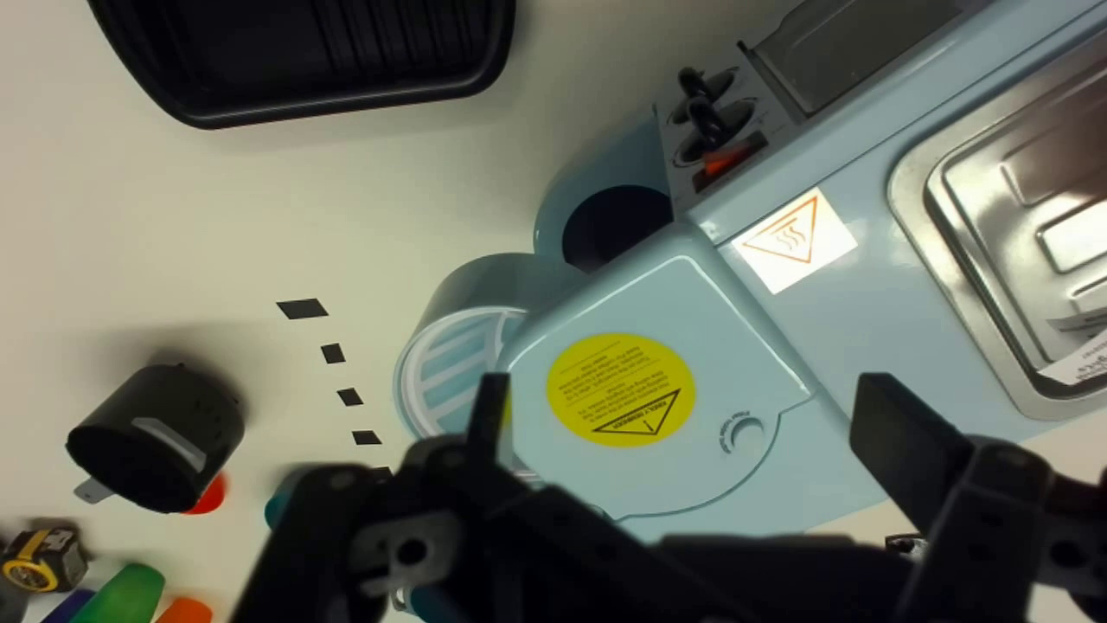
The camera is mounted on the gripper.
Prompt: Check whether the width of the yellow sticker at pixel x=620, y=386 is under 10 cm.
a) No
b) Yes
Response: b

